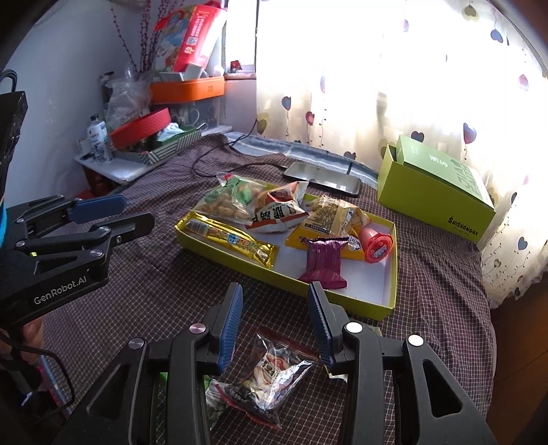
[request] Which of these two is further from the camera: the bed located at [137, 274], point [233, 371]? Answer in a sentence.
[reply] Of the bed located at [137, 274] and point [233, 371], the more distant from the viewpoint is the bed located at [137, 274].
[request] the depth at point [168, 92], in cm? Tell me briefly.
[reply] The distance between the lens and point [168, 92] is 54.9 cm.
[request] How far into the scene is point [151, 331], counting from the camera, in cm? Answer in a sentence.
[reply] From where the picture was taken, point [151, 331] is about 18.6 cm away.
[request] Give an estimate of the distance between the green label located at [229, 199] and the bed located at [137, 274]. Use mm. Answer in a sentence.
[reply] The distance of the green label located at [229, 199] from the bed located at [137, 274] is about 163 mm.
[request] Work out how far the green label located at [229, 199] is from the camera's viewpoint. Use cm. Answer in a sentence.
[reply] Relative to the camera, the green label located at [229, 199] sits at a depth of 27.1 cm.
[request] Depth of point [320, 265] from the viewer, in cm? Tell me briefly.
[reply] The distance between the lens and point [320, 265] is 22.0 cm.
